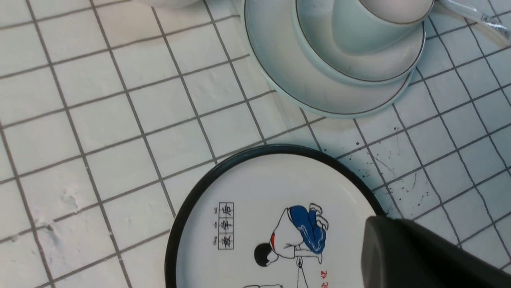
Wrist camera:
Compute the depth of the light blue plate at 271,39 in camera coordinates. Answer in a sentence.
Along the camera's viewing axis, the light blue plate at 271,39 is 33.9 centimeters out.
